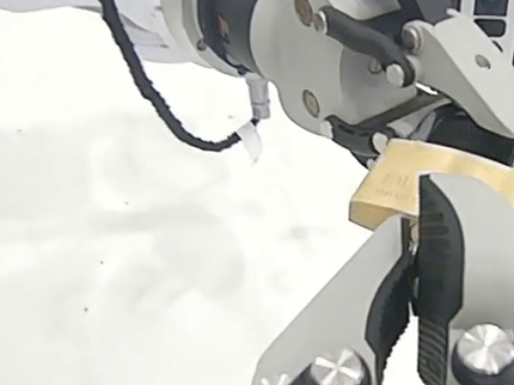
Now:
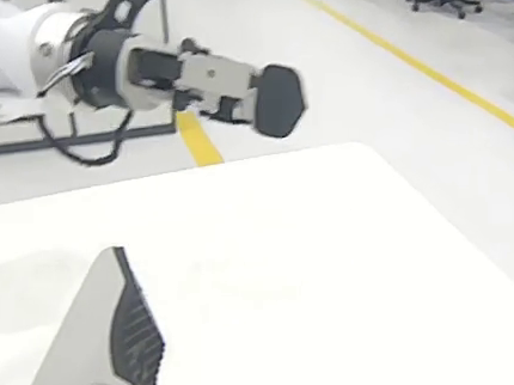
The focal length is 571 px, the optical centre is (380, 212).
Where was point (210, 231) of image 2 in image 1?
hidden
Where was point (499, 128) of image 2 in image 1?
out of view
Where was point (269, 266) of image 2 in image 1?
hidden
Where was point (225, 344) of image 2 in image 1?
[328, 216]
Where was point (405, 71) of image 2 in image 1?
out of view
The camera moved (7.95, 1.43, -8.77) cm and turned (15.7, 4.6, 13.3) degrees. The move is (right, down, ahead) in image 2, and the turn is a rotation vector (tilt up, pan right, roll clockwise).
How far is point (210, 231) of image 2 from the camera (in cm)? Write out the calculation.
In image 1: hidden, so can't triangulate
Depth by eye ≈ 63.9 cm
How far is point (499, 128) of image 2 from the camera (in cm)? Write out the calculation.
In image 1: out of view, so can't triangulate
Depth by eye ≈ 279.4 cm
